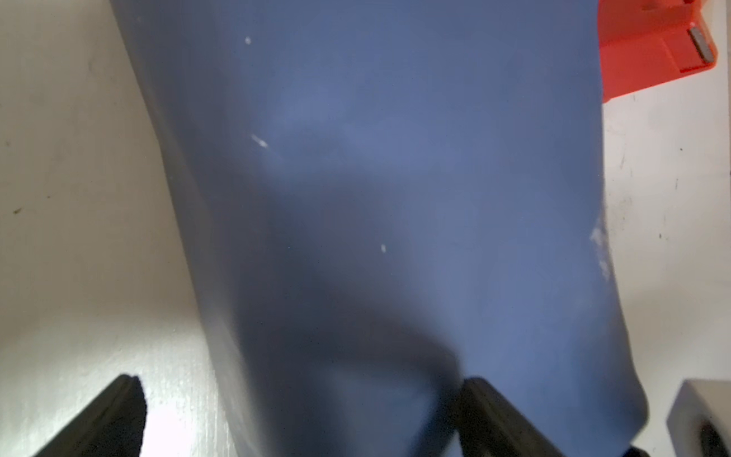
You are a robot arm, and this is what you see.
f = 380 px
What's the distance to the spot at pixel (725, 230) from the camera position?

21.2 inches

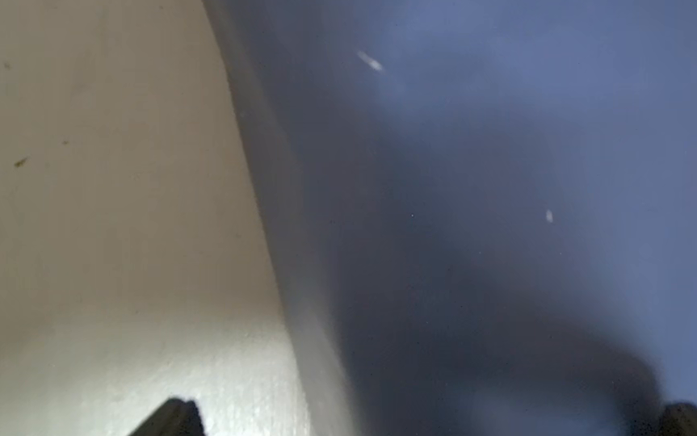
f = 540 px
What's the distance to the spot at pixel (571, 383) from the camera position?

3.6 inches

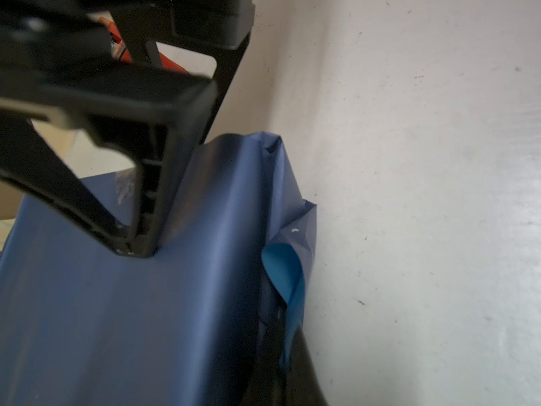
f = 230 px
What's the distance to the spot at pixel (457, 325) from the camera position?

3.8 inches

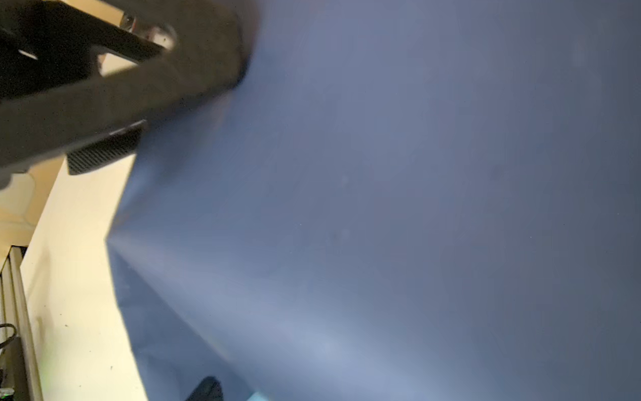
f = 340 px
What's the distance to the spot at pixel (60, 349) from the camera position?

12.2 inches

